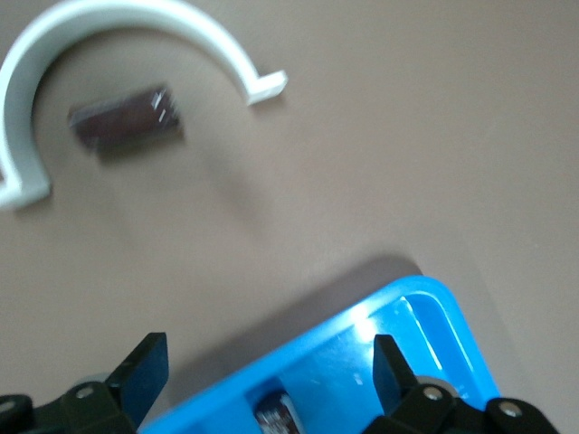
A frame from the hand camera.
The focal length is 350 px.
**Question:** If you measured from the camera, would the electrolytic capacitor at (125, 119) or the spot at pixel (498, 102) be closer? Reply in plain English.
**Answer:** Between the electrolytic capacitor at (125, 119) and the spot at pixel (498, 102), the one more in the foreground is the electrolytic capacitor at (125, 119).

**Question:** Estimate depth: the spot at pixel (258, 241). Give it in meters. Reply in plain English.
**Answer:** The spot at pixel (258, 241) has a depth from the camera of 0.262 m.

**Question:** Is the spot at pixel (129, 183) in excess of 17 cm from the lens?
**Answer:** Yep.

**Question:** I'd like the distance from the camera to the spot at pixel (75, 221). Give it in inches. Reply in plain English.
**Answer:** From where the picture was taken, the spot at pixel (75, 221) is about 9.5 in away.

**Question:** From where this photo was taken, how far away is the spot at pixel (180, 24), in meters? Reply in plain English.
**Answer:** Looking through the camera, the spot at pixel (180, 24) is about 0.227 m away.

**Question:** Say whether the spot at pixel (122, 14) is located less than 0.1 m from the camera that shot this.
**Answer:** Nope.

